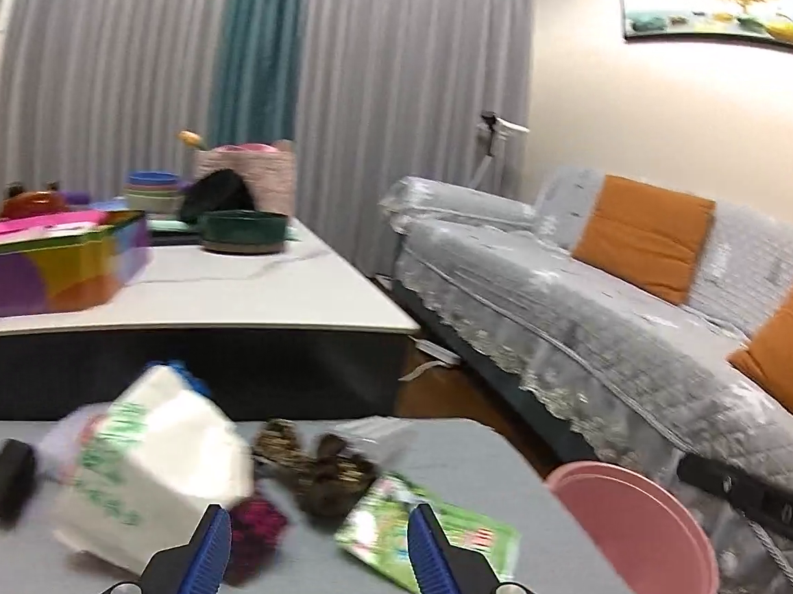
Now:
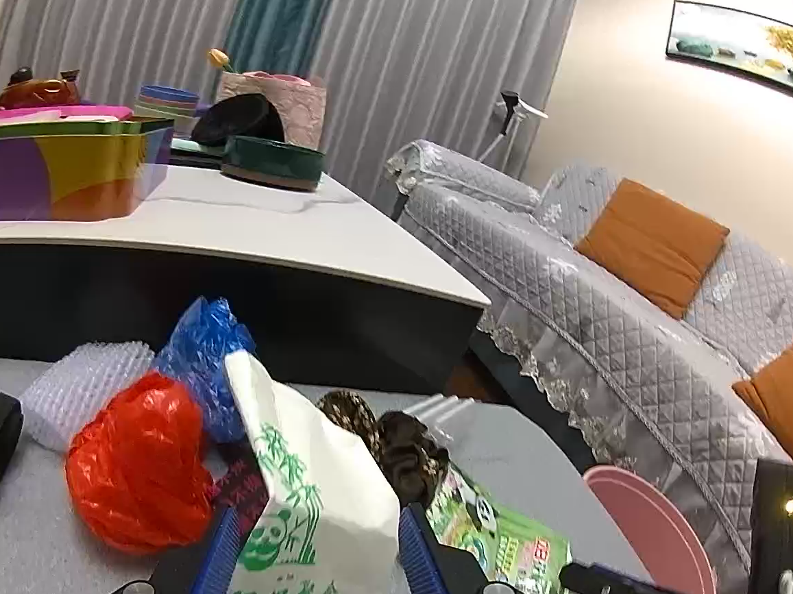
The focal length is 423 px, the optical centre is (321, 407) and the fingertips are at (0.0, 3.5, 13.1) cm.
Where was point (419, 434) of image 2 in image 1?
[343, 449]
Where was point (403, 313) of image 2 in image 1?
[346, 350]
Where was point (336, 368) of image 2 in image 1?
[298, 404]
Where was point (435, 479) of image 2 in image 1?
[357, 484]
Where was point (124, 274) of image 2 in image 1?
[109, 349]
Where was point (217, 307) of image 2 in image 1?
[174, 368]
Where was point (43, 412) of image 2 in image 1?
[54, 455]
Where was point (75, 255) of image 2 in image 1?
[67, 339]
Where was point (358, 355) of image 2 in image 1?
[315, 391]
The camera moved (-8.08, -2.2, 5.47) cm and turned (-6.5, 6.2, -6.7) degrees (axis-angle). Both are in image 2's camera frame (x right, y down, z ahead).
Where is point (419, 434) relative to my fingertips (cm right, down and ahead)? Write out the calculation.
Match in image 1: (343, 449)
Lens distortion: small
Without the rotation = (343, 449) rotated by (6.5, -6.2, 6.7) degrees = (295, 401)
Disparity in x = 295 − 419 = -124 px
Pixels from centre = 295 − 321 = -26 px
Depth = (focal length × move right − pixels from centre × move ahead) / disparity = (423 × (-8.08) − (-26) × 5.47) / (-124) = (-3417.84 − (-142.22)) / (-124) = -3275.62 / (-124) = 26.4 cm
Right of the camera ≈ 6.3 cm
Down from the camera ≈ 1.8 cm
Offset = (right, down, depth) − fingertips = (6.3, 1.8, 26.4) − (0.0, 3.5, 13.1) = (6.3, -1.7, 13.3) cm
Would the fingertips close on that exact spot? no
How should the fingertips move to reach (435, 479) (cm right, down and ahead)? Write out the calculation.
Match in image 1: (357, 484)
Lens distortion: small
Without the rotation = (357, 484) rotated by (6.5, -6.2, 6.7) degrees = (305, 436)
Disparity in x = 305 − 435 = -130 px
Pixels from centre = 305 − 321 = -16 px
Depth = (focal length × move right − pixels from centre × move ahead) / disparity = (423 × (-8.08) − (-16) × 5.47) / (-130) = (-3417.84 − (-87.52)) / (-130) = -3330.32 / (-130) = 25.6 cm
Right of the camera ≈ 7.2 cm
Down from the camera ≈ 4.5 cm
Offset = (right, down, depth) − fingertips = (7.2, 4.5, 25.6) − (0.0, 3.5, 13.1) = (7.2, 1.0, 12.5) cm
Would the fingertips close on that exact spot? no
